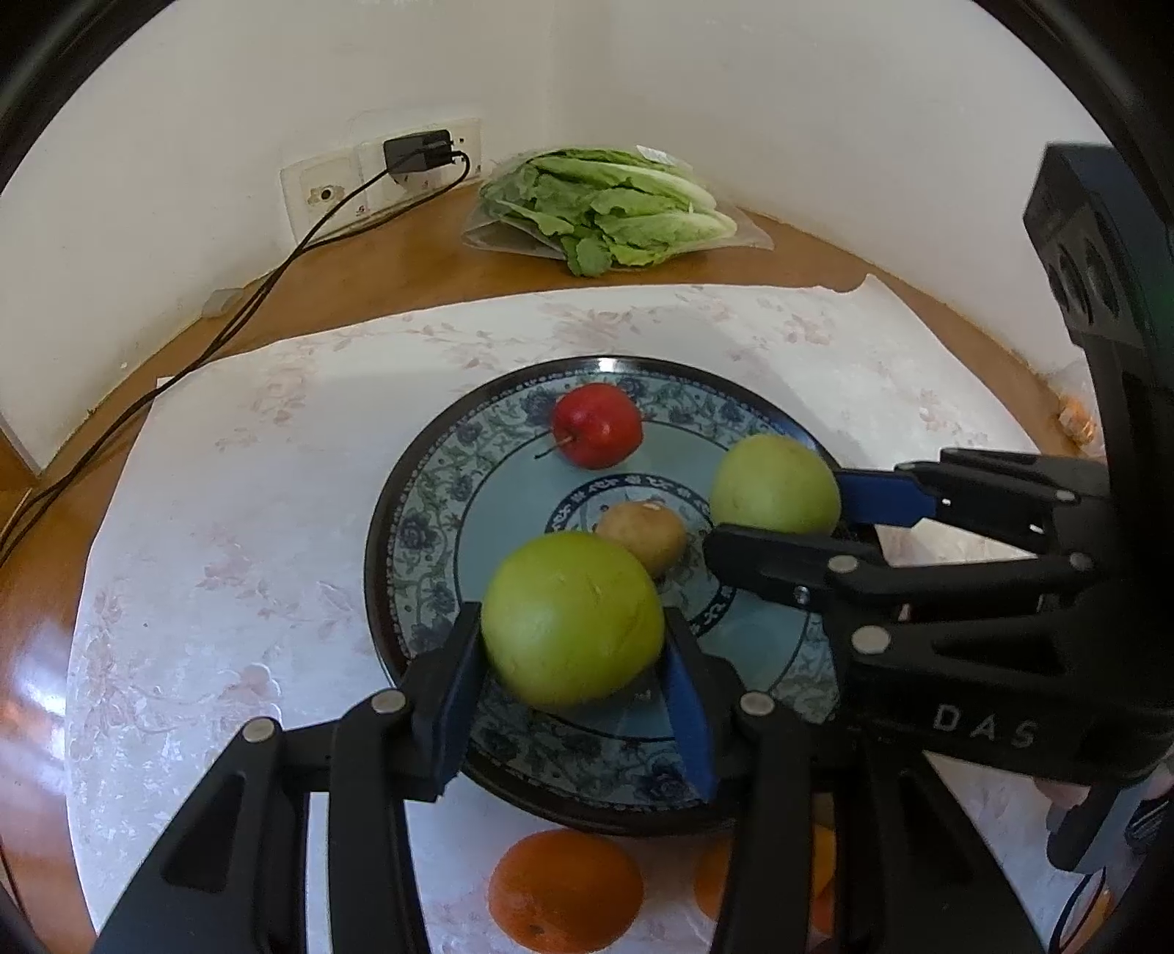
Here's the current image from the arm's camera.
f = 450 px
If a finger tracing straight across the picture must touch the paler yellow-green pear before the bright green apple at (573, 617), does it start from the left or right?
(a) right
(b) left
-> (a) right
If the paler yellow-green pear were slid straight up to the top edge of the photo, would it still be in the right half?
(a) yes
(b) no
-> (a) yes
